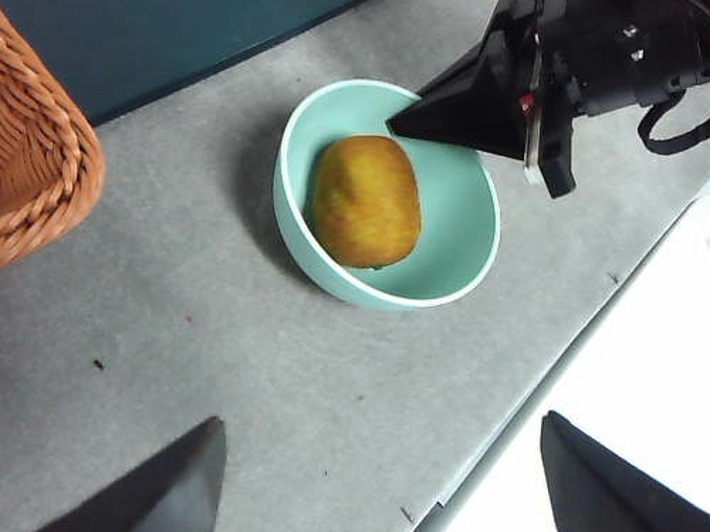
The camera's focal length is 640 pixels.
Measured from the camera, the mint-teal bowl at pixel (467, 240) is 33.3cm away.
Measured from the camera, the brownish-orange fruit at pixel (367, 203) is 31.6cm away.
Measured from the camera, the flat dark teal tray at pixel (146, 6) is 35.8cm away.
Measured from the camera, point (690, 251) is 46.4cm away.
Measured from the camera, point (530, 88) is 30.4cm away.
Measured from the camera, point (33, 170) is 25.9cm away.
